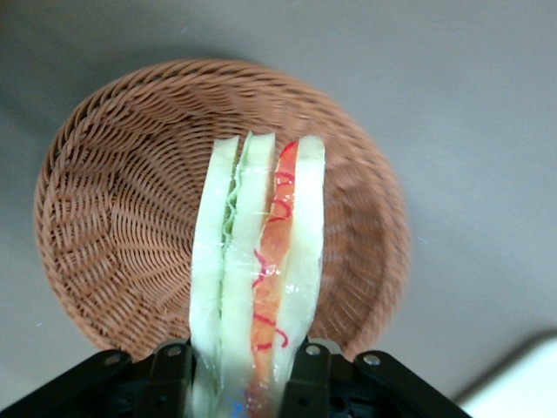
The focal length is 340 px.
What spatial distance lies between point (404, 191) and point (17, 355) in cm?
45.9

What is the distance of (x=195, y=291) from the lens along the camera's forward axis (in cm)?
12.2

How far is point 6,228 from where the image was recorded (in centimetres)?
33.0

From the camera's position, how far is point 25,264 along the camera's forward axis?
34.3 centimetres

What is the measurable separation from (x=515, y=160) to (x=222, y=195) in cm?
26.7

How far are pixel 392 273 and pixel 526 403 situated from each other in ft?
0.833

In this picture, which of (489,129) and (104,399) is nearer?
(104,399)

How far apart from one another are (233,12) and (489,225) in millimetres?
281

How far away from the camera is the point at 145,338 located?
32.5 centimetres

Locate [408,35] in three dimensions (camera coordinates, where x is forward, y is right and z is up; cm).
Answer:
(25.3, 9.7, 13.5)

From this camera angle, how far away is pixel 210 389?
11.3cm

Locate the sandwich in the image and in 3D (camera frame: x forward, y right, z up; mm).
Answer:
(257, 279), at (119, -8, -23)

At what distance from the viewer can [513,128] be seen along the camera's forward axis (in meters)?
0.272

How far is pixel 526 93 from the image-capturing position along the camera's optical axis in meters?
0.263

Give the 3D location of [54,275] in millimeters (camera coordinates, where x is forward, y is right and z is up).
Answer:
(279, -189, -52)

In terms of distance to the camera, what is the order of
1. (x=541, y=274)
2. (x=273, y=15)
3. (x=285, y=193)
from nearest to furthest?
(x=285, y=193) < (x=273, y=15) < (x=541, y=274)

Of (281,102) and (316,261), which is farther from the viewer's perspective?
(281,102)

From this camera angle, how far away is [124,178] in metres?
0.294
